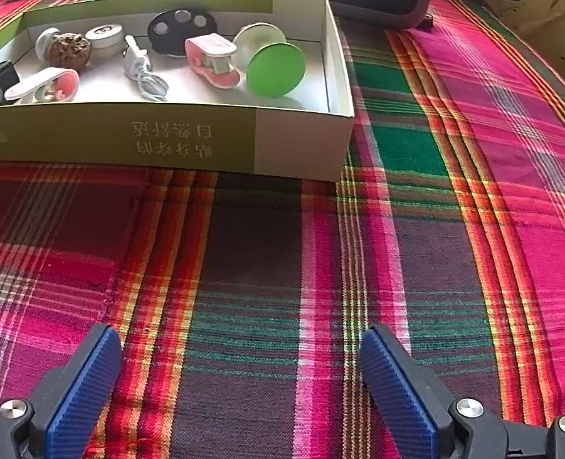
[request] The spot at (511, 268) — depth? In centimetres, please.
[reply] 15.0 centimetres
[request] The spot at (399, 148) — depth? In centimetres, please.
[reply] 19.0 centimetres
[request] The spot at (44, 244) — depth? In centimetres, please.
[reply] 13.7 centimetres
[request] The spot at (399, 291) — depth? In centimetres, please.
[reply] 13.9 centimetres
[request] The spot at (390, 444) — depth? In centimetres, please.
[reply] 10.4 centimetres
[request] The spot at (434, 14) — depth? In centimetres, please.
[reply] 35.7 centimetres
